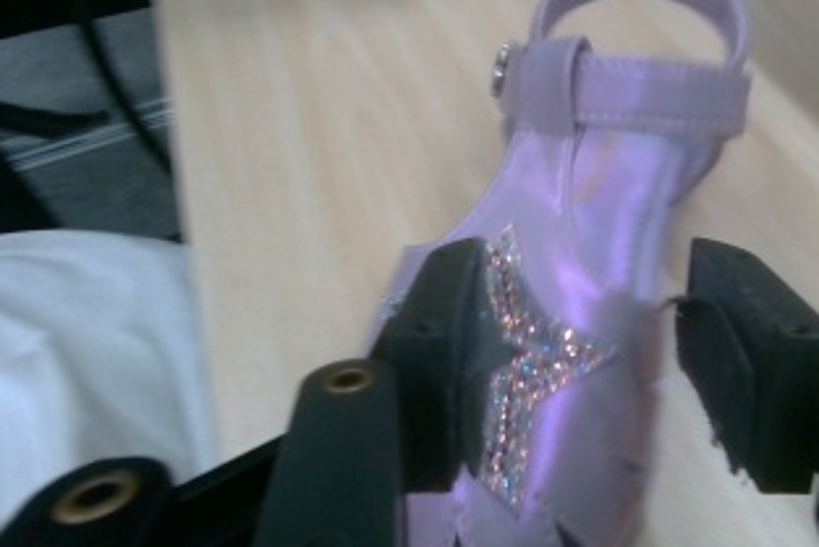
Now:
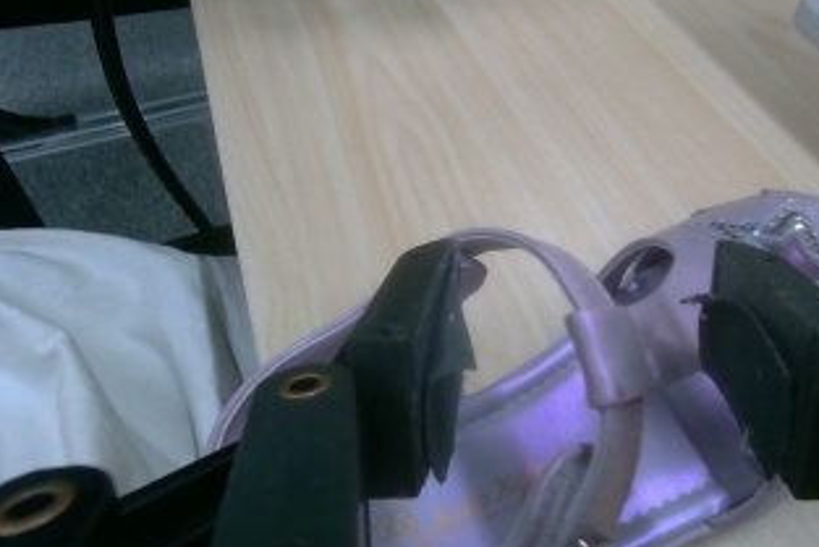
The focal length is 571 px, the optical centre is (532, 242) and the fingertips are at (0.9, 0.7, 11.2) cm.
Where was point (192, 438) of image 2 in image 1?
[179, 426]
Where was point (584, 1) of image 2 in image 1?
out of view
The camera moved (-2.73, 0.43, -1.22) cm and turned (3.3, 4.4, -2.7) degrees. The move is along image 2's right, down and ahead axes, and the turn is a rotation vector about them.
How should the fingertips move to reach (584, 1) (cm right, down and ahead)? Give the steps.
Same point in image 1: out of view, so can't triangulate
Depth: about 28.4 cm
Right of the camera = (x - centre x) * depth / focal length = (584 - 532) * 28.4 / 571 = 2.6 cm
Down from the camera = (y - centre y) * depth / focal length = (1 - 242) * 28.4 / 571 = -12.0 cm
From the fingertips = (right, down, depth) - fingertips = (2.6, -12.0, 28.4) - (0.9, 0.7, 11.2) = (1.7, -12.7, 17.2) cm
Would the fingertips close on that exact spot? no
